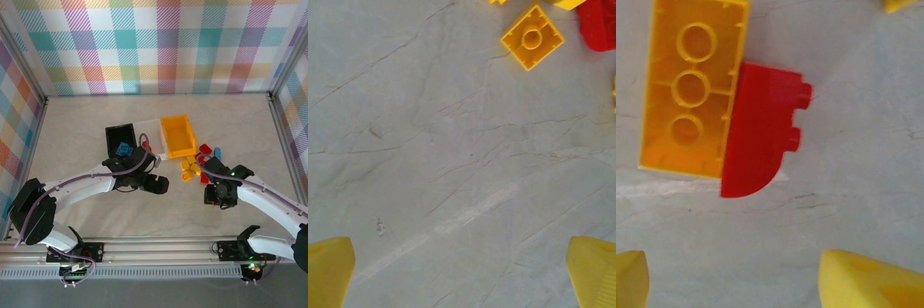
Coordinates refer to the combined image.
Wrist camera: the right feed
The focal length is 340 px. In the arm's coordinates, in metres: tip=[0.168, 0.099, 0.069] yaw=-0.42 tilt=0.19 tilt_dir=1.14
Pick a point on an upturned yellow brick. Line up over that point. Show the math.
Upturned yellow brick: pixel (690, 92)
Where the gripper would land: (731, 183)
Error right in the picture ≈ -0.014 m
Error up in the picture ≈ 0.044 m
Picture right, in the arm's axes = (cos(yaw), sin(yaw)) = (cos(-0.42), sin(-0.42)) = (0.913, -0.408)
Picture up, in the arm's axes = (-sin(yaw), cos(yaw)) = (0.408, 0.913)
Move = error right · picture right + error up · picture up = -0.014 · (0.913, -0.408) + 0.044 · (0.408, 0.913) = (0.005, 0.046) m
Target = tip + move = (0.168, 0.099) + (0.005, 0.046) = (0.173, 0.145) m
Distance to move = √(0.005² + 0.046²) = 0.046 m
Already lined up (within 0.02 m)? 0.046 ≥ 0.02, so no
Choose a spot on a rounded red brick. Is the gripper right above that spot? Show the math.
Rounded red brick: pixel (757, 131)
Where the gripper would land: (731, 183)
Error right in the picture ≈ 0.009 m
Error up in the picture ≈ 0.031 m
Picture right, in the arm's axes = (cos(yaw), sin(yaw)) = (cos(-0.42), sin(-0.42)) = (0.913, -0.408)
Picture up, in the arm's axes = (-sin(yaw), cos(yaw)) = (0.408, 0.913)
Move = error right · picture right + error up · picture up = 0.009 · (0.913, -0.408) + 0.031 · (0.408, 0.913) = (0.021, 0.025) m
Target = tip + move = (0.168, 0.099) + (0.021, 0.025) = (0.189, 0.124) m
Distance to move = √(0.021² + 0.025²) = 0.033 m
Lined up (within 0.02 m)? 0.033 ≥ 0.02, so no
